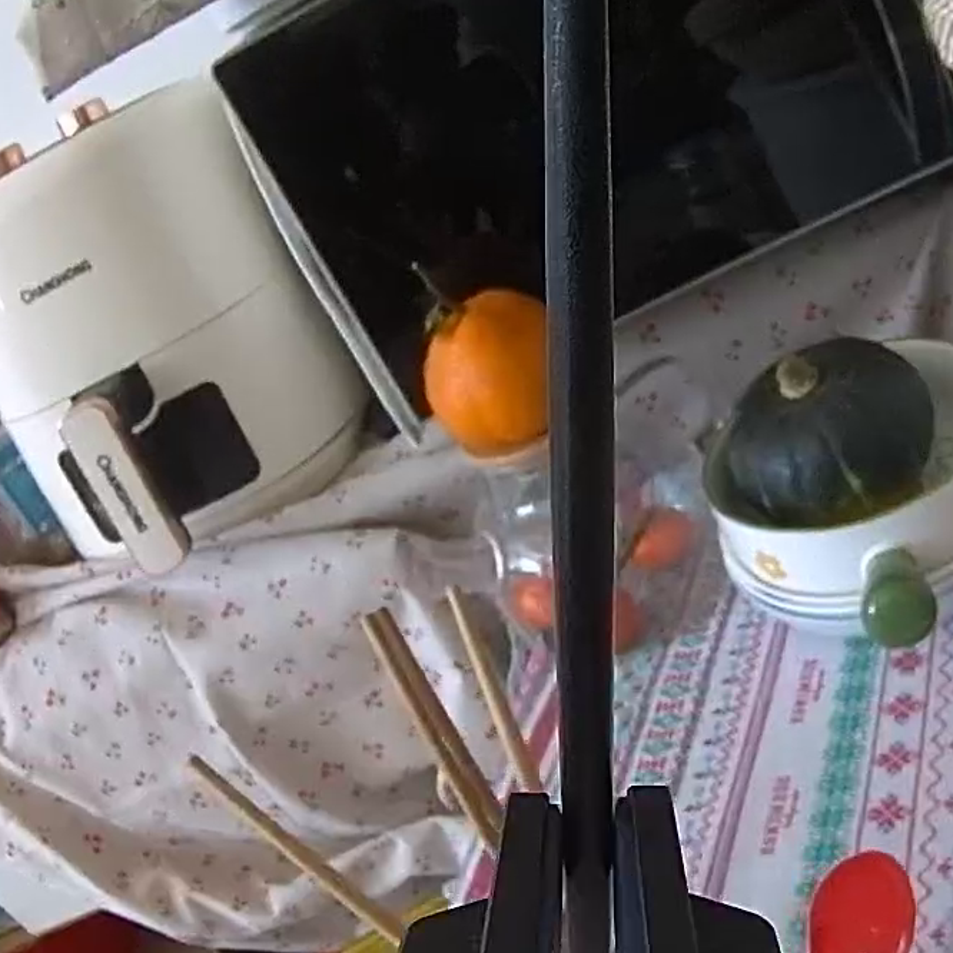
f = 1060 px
Input: Suppose the lens is sharp at the distance of the green squash at (827, 440). Is the long handle at (581, 355) blurry from being in front of the focus or behind the focus?
Output: in front of the focus
Input: For an observer opposite the camera and looking at it, does the long handle at (581, 355) appear to the right of the green squash at (827, 440)?
Output: yes
Input: Suppose a radar at the camera lens pinged once. Would the echo off the green squash at (827, 440) arrive before the echo off the long handle at (581, 355)?
Output: no
